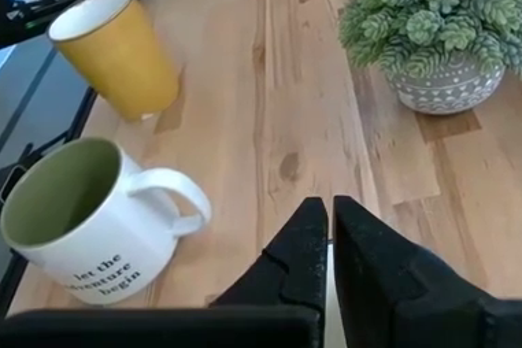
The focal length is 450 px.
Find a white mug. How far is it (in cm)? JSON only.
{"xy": [93, 225], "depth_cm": 27.9}
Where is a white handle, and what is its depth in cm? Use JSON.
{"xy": [163, 178], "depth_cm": 29.4}
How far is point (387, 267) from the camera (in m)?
0.069
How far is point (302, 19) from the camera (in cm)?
52.4
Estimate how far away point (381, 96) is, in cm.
39.4
